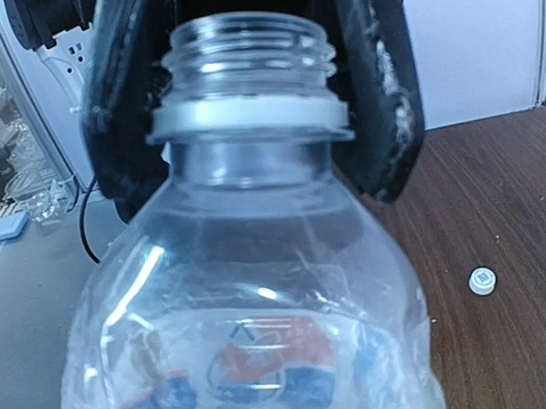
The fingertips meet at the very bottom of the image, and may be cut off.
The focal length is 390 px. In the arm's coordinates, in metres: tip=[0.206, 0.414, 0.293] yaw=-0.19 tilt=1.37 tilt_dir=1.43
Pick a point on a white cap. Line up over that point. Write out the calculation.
White cap: pixel (483, 279)
Spot straight below the gripper: below the image
Gap right in the image ≈ 0.197 m
Gap up in the image ≈ 0.207 m
Image right, in the arm's axes = (cos(yaw), sin(yaw)) = (cos(-0.19), sin(-0.19)) = (0.982, -0.189)
Image up, in the arm's axes = (-sin(yaw), cos(yaw)) = (0.189, 0.982)
Move = gap right · image right + gap up · image up = 0.197 · (0.982, -0.189) + 0.207 · (0.189, 0.982) = (0.233, 0.166) m
Goal = tip + move = (0.206, 0.414) + (0.233, 0.166) = (0.439, 0.580) m
Distance to move = √(0.233² + 0.166²) = 0.286 m
Already lined up (within 0.02 m)? 0.286 ≥ 0.02, so no
